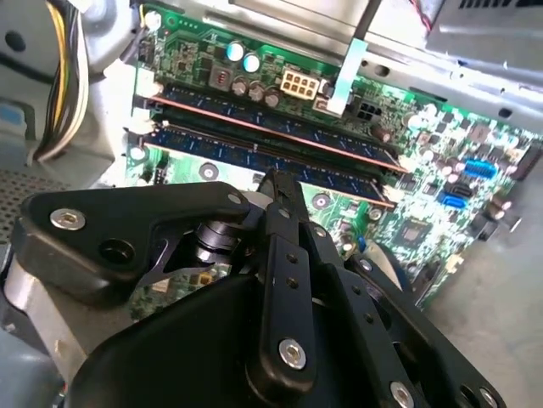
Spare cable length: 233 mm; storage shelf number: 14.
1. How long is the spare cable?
The spare cable is 233 mm long.
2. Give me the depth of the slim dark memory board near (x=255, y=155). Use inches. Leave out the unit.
7
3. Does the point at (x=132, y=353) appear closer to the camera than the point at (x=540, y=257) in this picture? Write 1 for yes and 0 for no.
1
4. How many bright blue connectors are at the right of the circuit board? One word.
Two
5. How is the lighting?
Bright, with some overexposed areas
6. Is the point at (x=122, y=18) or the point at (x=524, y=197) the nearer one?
point at (x=122, y=18)
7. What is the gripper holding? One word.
Nothing
